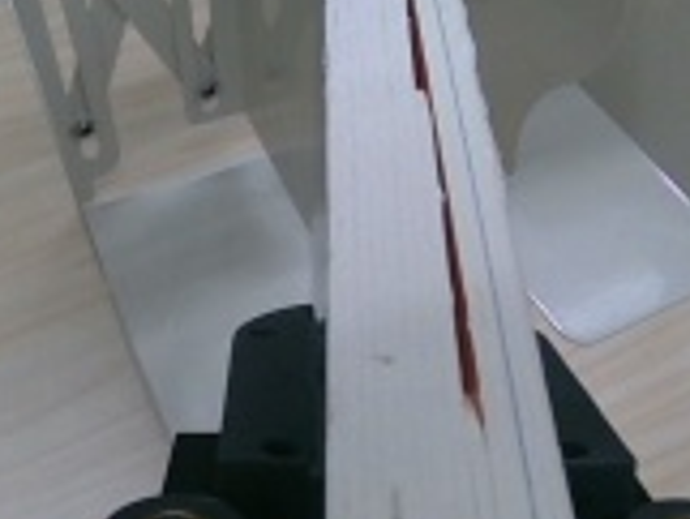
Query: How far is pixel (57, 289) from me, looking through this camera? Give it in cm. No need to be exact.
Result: Around 34 centimetres.
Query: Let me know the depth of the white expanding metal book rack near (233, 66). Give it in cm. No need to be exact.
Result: Close to 35 centimetres.
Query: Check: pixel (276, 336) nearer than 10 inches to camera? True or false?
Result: true
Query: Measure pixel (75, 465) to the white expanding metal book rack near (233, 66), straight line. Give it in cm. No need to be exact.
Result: 16 centimetres or so.
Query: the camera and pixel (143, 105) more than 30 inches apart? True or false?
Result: false
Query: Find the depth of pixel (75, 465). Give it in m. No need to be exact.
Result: It's roughly 0.30 metres from the lens.
